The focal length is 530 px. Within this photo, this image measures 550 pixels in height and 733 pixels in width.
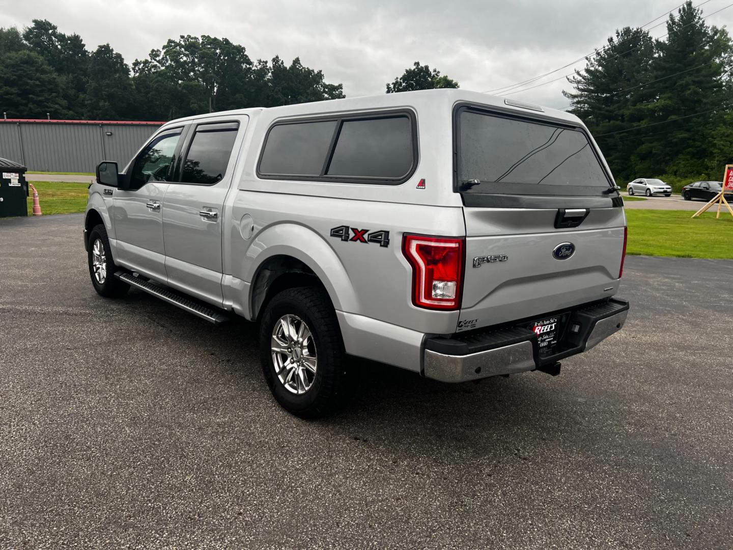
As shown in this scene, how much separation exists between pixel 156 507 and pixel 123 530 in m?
0.18

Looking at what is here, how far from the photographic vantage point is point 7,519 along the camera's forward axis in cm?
235

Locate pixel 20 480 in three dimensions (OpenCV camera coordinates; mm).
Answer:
(-1725, 1025, 2633)

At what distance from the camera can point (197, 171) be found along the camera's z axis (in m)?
4.34

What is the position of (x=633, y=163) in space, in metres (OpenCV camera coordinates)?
(28.00, -11.72, 55.34)

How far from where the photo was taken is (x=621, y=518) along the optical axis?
2.51m

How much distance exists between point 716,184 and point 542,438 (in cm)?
3506

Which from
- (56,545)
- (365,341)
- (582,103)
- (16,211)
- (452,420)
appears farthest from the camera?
(582,103)

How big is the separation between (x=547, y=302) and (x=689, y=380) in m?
2.11

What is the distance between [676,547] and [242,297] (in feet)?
9.52

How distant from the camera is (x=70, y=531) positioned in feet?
7.50

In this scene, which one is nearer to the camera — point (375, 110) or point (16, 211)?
point (375, 110)

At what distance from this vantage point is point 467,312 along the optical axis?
268 centimetres

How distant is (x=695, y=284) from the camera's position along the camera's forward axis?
814 cm

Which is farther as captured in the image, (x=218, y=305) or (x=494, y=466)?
(x=218, y=305)

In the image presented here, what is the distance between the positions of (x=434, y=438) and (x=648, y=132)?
60043mm

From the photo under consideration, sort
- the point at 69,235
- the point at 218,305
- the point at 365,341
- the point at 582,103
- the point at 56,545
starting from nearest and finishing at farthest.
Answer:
the point at 56,545
the point at 365,341
the point at 218,305
the point at 69,235
the point at 582,103

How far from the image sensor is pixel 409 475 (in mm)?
2820

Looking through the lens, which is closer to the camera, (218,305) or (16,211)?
(218,305)

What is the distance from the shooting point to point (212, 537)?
90.3 inches

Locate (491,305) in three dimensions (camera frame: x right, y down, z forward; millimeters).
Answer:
(664, 163, 2793)

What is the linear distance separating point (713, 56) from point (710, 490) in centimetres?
6080

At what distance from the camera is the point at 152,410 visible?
11.3 ft
